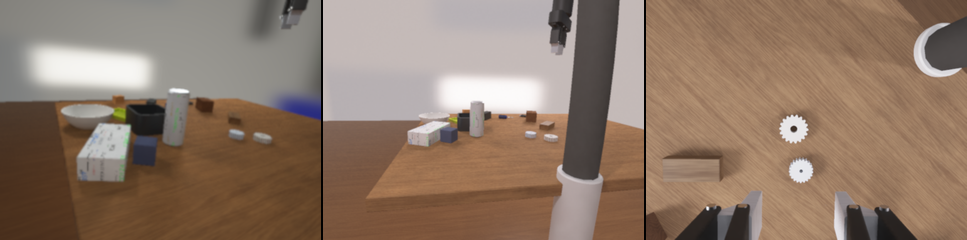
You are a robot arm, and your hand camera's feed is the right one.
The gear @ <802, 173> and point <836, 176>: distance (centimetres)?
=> 6.4 cm.
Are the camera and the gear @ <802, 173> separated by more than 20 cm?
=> Yes.
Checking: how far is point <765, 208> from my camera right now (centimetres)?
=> 47.1 cm.
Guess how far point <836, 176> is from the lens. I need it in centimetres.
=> 47.1 cm.
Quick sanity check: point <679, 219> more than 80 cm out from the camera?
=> No.
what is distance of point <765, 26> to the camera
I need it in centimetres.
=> 44.1 cm.
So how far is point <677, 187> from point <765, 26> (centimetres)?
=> 32.5 cm.
